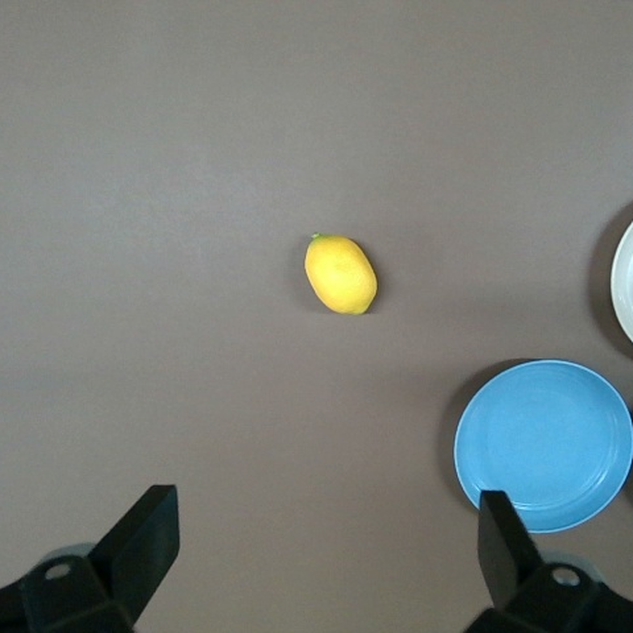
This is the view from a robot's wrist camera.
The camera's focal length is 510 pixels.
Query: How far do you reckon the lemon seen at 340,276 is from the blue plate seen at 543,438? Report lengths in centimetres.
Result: around 29.6 cm
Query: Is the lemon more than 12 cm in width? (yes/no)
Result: no
